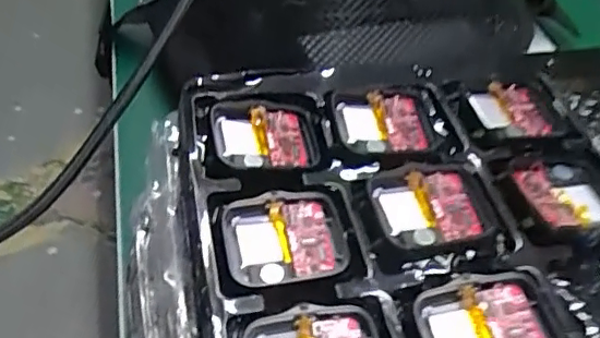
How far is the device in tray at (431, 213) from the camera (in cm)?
23.6
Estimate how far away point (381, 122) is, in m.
0.261
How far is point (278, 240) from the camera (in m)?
0.225
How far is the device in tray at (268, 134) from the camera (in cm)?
25.8
